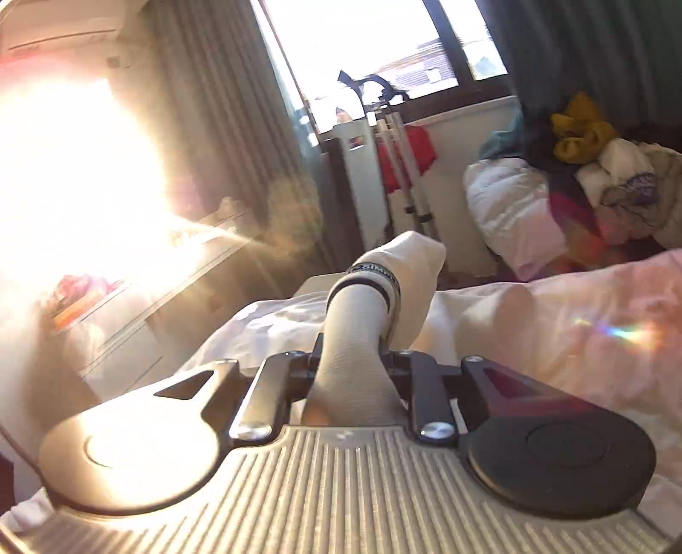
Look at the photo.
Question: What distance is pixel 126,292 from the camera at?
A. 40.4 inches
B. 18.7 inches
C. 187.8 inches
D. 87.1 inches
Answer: A. 40.4 inches

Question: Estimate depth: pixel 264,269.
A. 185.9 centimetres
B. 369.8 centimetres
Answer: A. 185.9 centimetres

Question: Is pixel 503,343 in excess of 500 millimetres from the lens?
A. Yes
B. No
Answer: B. No

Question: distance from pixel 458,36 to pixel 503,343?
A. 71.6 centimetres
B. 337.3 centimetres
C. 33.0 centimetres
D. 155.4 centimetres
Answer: D. 155.4 centimetres

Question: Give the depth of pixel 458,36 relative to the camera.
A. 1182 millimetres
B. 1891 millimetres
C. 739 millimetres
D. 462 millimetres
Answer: A. 1182 millimetres

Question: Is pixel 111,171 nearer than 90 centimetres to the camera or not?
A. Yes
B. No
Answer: B. No

